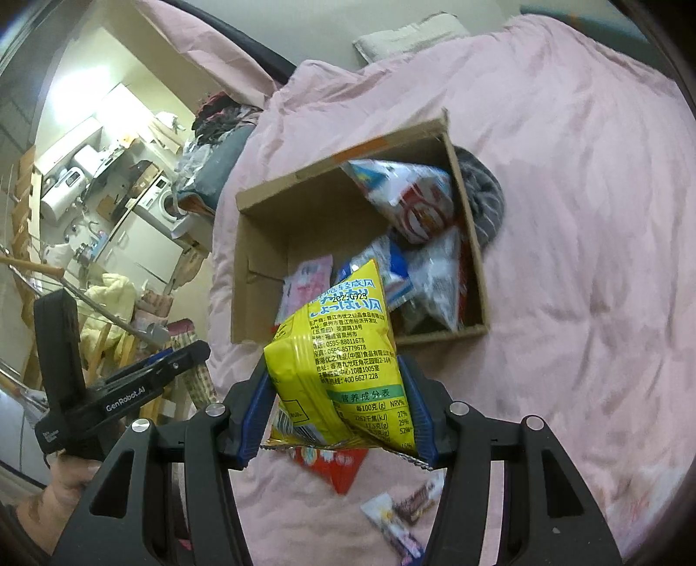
Need depth of the yellow crisp bag at (339, 361) from the camera. I need it in mm. Roughly is fine. Answer: 90 millimetres
Distance from camera: which is greater, the point at (488, 446) or the point at (529, 205)? Answer: the point at (529, 205)
The point at (365, 407) or the point at (471, 389), which one's closer? Answer: the point at (365, 407)
what depth is the point at (351, 388) at
I need it in mm. Roughly is fine. Answer: 86 millimetres
If you measured straight from the point at (365, 407) to the yellow crisp bag at (339, 361) with a ruler, what would you get in mm? Roughly is fine. Answer: 18 millimetres
camera to the point at (220, 408) distance pls
I need it in mm. Roughly is fine. Answer: 73 millimetres
How far away from the viewer does the point at (511, 420) sit in mm? Roughly is fine. Answer: 176 millimetres
